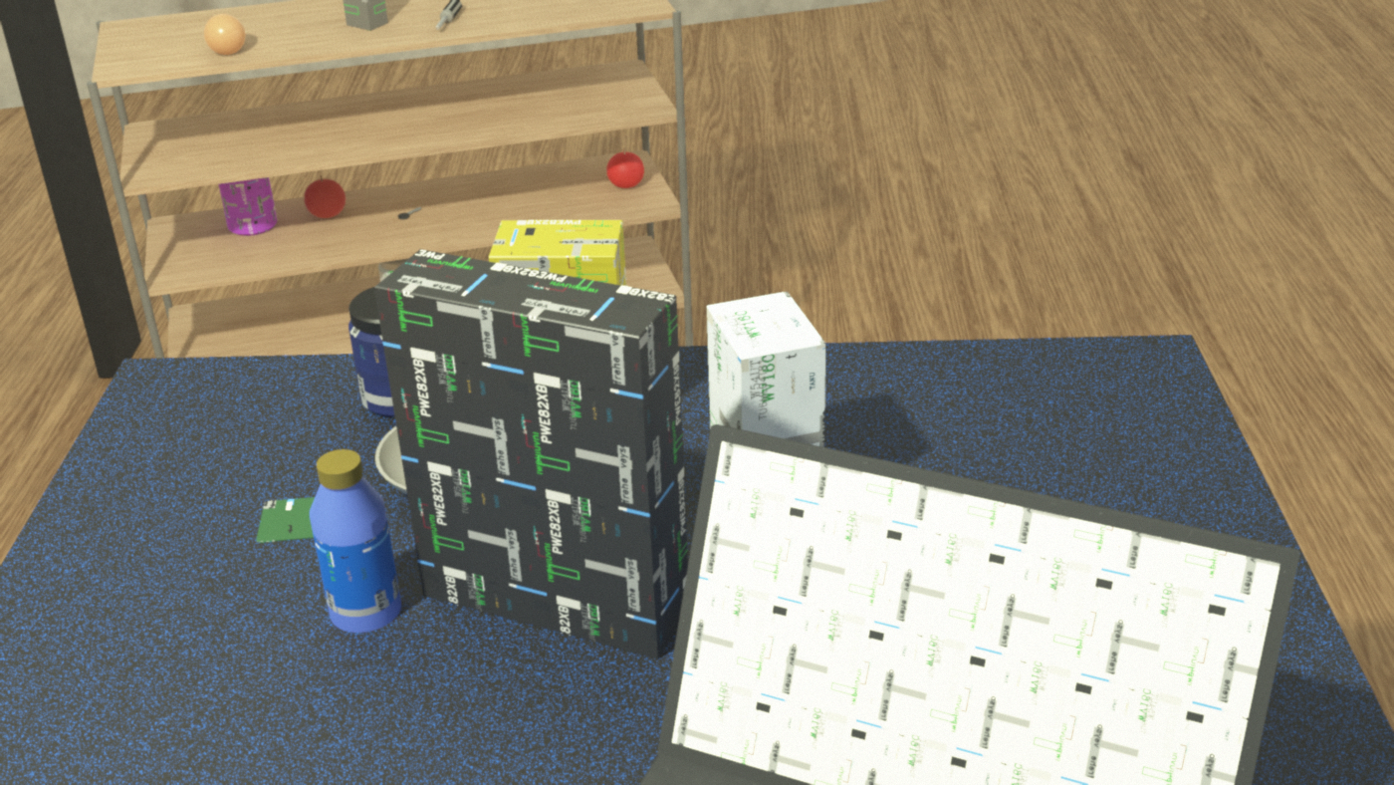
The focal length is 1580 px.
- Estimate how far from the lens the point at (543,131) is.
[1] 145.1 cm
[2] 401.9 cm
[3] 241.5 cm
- [3]
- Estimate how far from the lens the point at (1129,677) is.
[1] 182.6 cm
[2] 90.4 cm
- [2]
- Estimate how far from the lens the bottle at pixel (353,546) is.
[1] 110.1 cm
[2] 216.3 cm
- [1]
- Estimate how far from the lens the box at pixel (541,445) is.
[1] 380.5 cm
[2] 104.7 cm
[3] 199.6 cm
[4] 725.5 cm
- [2]
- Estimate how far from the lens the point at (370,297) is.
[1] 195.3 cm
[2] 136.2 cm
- [2]
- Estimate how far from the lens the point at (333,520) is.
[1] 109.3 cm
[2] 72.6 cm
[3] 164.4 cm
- [1]
